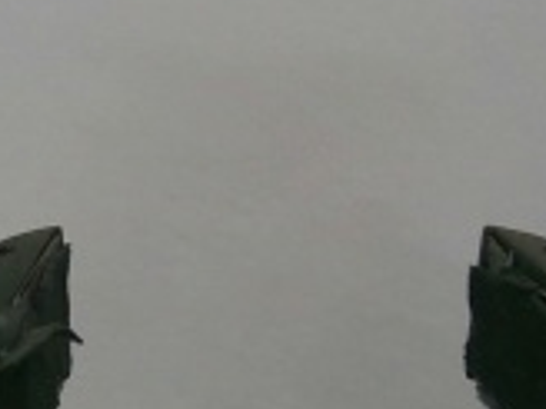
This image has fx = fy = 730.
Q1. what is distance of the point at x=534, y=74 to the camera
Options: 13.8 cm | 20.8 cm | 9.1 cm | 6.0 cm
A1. 20.8 cm

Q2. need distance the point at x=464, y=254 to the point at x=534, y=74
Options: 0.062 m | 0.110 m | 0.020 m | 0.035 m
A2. 0.062 m

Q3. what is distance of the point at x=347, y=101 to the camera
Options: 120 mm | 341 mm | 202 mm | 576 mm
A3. 202 mm

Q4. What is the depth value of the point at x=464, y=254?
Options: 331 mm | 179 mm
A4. 179 mm

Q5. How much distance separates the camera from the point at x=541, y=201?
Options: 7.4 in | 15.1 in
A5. 7.4 in

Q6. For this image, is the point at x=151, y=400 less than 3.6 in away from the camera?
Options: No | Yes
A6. No

